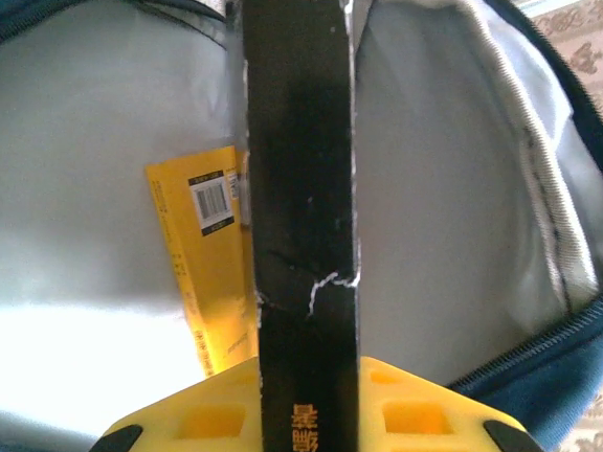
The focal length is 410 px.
Question: Next, the distance between the spot at pixel (424, 412) and the spot at pixel (584, 216). Answer in meters. Answer in a sentence.
Answer: The real-world distance between the spot at pixel (424, 412) and the spot at pixel (584, 216) is approximately 0.116 m.

Question: Which one is less deep in the scene, the spot at pixel (586, 254) or the spot at pixel (562, 14)? Answer in a sentence.
Answer: From the camera's viewpoint, the closer of the spot at pixel (586, 254) and the spot at pixel (562, 14) is the spot at pixel (586, 254).

Question: Order the spot at pixel (596, 29) and the spot at pixel (584, 216) by distance to the camera: which is closest? Answer in a sentence.
Answer: Between the spot at pixel (596, 29) and the spot at pixel (584, 216), the lens is nearest to the spot at pixel (584, 216).

Question: How far is the spot at pixel (562, 14) to the spot at pixel (596, 29) (meters)? Answer in a sentence.
Answer: The distance from the spot at pixel (562, 14) to the spot at pixel (596, 29) is 0.054 m.

